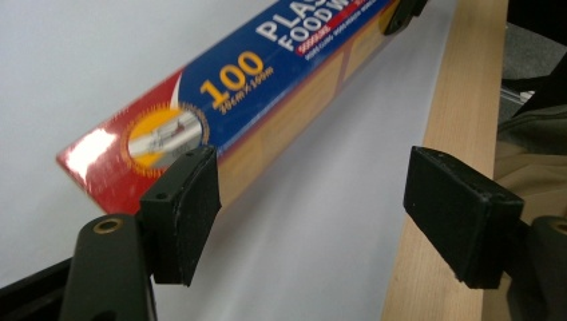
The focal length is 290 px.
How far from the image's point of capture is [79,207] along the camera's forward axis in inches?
7.37

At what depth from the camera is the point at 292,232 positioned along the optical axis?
19.7 centimetres

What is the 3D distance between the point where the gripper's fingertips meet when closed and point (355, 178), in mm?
116

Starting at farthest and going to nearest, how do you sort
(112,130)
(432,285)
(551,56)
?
(551,56) → (432,285) → (112,130)

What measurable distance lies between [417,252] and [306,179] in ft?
0.328

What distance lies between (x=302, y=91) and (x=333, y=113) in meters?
0.092

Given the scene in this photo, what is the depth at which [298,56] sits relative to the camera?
0.498 feet

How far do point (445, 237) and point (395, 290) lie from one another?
143 mm

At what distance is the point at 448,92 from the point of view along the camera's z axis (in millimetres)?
288

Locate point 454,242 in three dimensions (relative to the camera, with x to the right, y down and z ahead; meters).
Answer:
(0.047, 0.022, 0.079)

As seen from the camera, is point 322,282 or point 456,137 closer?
point 322,282

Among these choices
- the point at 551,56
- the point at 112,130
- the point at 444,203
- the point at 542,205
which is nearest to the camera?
the point at 444,203

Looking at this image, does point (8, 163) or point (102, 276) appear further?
point (8, 163)

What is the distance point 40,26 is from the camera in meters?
0.244

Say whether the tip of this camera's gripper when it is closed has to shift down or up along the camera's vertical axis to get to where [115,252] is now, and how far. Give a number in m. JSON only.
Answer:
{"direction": "down", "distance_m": 0.016}

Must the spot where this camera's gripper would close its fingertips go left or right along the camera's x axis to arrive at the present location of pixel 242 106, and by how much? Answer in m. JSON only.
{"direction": "left", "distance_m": 0.029}

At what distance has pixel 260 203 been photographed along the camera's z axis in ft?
0.662

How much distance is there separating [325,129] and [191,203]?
171 mm

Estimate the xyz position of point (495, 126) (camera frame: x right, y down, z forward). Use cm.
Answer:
(20.5, -3.3, 27.9)

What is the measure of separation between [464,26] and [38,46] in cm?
42.3

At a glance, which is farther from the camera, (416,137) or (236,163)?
(416,137)

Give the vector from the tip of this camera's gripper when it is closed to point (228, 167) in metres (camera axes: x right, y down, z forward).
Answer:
(-0.035, 0.001, 0.019)

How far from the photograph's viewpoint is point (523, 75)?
1.435m

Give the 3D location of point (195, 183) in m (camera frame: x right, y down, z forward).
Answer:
(-0.024, 0.006, 0.079)

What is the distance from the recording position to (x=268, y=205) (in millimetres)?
202

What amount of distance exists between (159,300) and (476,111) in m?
0.315

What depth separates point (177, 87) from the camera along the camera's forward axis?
126 millimetres
